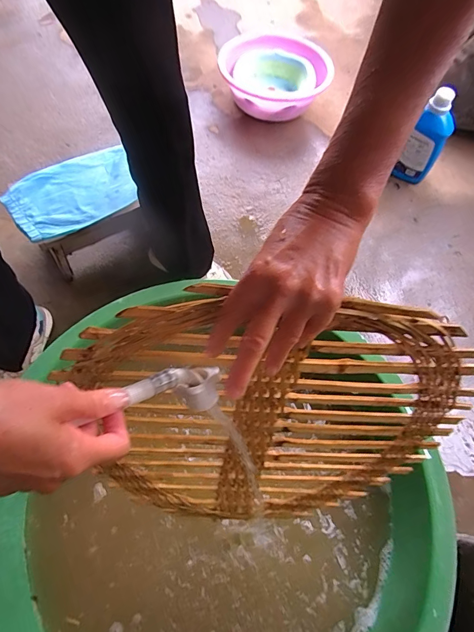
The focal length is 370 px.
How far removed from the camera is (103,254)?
0.99 meters

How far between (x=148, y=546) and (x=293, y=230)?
23.58 inches

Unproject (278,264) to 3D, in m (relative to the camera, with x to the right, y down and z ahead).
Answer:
(0.030, -0.037, 0.265)

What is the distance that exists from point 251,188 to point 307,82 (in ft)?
1.64

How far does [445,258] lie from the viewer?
43.45 inches

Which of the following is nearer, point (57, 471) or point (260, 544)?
point (57, 471)

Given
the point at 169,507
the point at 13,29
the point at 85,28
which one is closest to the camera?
the point at 85,28

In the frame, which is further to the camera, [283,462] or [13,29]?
[13,29]

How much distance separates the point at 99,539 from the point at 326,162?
66.1cm

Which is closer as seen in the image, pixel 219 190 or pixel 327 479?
pixel 327 479

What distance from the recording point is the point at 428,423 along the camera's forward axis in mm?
462

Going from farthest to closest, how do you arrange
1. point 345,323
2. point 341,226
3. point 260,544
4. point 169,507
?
point 260,544 > point 169,507 > point 345,323 > point 341,226

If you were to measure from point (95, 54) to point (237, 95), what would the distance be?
2.867ft

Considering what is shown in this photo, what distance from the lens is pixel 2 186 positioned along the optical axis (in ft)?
3.57

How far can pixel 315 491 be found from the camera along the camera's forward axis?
1.880 feet

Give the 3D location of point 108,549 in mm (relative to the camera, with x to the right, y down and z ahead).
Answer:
(-211, 383, 612)

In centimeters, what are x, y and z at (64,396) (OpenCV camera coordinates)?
(-11.6, 5.4, 25.1)

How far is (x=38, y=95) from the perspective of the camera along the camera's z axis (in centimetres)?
128.0

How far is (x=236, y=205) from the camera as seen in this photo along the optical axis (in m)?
1.12

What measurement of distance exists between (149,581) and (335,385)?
47.6 cm

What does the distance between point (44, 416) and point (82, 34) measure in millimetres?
499

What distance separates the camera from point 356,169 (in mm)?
259

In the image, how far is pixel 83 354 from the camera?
14.01 inches
